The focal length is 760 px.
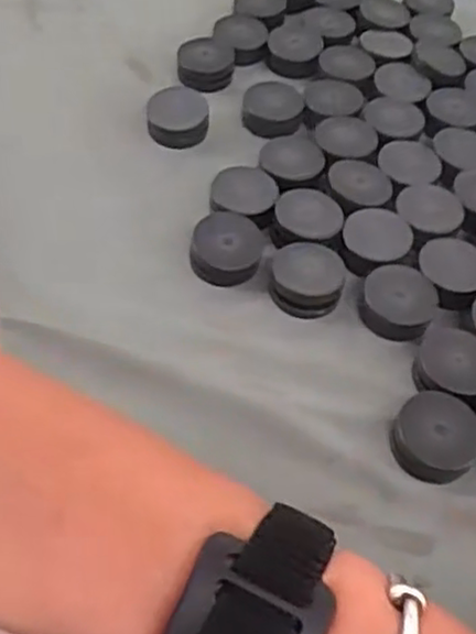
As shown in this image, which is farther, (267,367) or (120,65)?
(120,65)

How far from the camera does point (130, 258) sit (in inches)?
14.25

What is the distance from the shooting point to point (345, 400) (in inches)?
12.76

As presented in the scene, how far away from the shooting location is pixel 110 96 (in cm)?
43.0

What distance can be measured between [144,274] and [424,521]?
0.531 ft

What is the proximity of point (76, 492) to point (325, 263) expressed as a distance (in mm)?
185

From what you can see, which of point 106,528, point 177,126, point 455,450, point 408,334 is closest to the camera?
point 106,528

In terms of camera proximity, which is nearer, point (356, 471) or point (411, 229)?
point (356, 471)

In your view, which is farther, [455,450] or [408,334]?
[408,334]

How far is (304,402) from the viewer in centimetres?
32.1

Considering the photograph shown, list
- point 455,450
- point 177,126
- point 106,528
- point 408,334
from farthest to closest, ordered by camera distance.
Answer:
point 177,126 → point 408,334 → point 455,450 → point 106,528

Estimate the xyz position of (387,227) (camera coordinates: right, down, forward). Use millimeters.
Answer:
(72, -44, 367)

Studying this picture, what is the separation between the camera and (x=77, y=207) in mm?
384

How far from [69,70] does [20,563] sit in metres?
0.331

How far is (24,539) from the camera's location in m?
0.196

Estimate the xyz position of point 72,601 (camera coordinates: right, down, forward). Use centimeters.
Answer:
(-4.2, 7.2, 19.8)

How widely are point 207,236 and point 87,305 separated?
0.063 meters

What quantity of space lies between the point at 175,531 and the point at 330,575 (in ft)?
0.134

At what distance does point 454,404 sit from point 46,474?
175 millimetres

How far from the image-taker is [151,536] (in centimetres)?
20.0

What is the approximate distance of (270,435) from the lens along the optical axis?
309mm

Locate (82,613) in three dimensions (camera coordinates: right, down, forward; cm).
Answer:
(-4.0, 7.5, 19.9)

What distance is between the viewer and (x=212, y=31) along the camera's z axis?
449 mm
